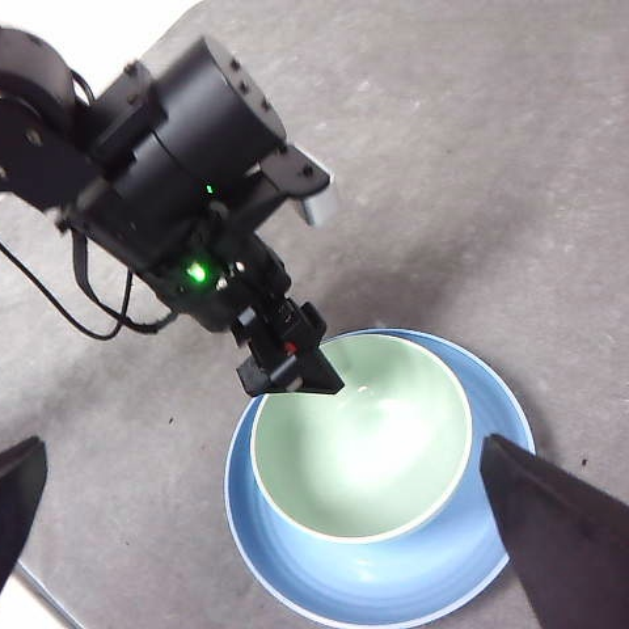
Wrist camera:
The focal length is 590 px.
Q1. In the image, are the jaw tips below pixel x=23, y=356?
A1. yes

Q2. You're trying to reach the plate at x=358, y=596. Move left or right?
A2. right

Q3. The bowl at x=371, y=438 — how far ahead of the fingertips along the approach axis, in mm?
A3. 240 millimetres

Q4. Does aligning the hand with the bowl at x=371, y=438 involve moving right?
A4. yes

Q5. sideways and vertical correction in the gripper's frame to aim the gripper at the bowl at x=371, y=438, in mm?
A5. right 73 millimetres / down 154 millimetres

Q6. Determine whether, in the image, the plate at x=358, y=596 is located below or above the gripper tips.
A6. below

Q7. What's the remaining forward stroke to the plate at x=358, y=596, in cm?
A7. 16.0 centimetres

